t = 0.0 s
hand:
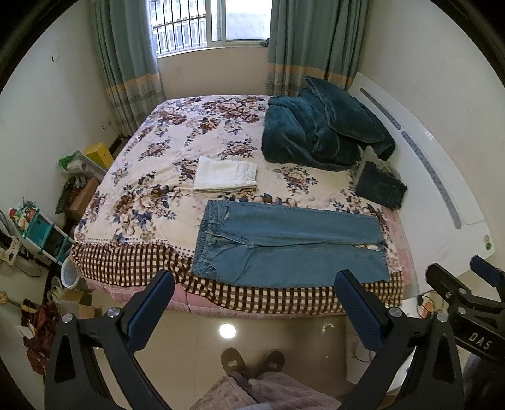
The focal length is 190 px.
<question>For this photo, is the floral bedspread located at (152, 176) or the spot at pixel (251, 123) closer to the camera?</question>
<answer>The floral bedspread located at (152, 176)</answer>
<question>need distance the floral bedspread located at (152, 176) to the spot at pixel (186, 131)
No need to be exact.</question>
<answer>About 457 millimetres</answer>
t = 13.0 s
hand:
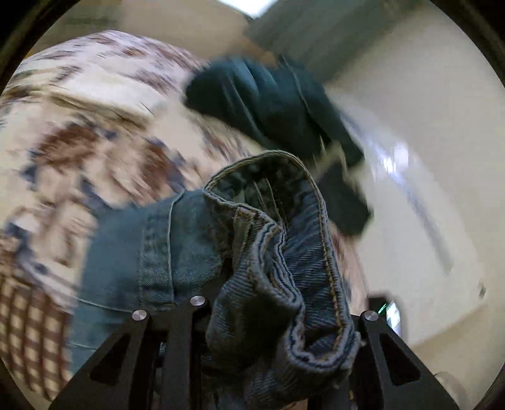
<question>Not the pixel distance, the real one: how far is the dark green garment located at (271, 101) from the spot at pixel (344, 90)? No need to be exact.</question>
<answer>About 928 millimetres</answer>
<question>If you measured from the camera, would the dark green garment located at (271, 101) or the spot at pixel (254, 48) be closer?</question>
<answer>The dark green garment located at (271, 101)</answer>
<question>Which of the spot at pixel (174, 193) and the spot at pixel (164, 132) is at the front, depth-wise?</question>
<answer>The spot at pixel (174, 193)</answer>
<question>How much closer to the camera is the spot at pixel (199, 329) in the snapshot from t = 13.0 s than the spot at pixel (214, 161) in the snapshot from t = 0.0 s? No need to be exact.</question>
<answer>905 millimetres</answer>
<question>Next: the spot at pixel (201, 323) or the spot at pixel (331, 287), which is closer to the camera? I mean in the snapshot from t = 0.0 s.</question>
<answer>The spot at pixel (331, 287)</answer>
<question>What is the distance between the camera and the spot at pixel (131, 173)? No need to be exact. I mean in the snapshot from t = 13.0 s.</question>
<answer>About 323 millimetres</answer>
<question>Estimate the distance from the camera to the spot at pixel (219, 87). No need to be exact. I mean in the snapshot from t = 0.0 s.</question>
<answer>About 1662 millimetres</answer>
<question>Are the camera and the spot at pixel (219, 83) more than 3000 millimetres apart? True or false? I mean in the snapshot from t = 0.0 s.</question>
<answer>False</answer>
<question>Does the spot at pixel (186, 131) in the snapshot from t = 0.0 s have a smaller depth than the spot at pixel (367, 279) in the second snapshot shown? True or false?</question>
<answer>False</answer>
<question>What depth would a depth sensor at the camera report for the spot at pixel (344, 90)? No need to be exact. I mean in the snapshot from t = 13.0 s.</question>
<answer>About 1086 millimetres</answer>
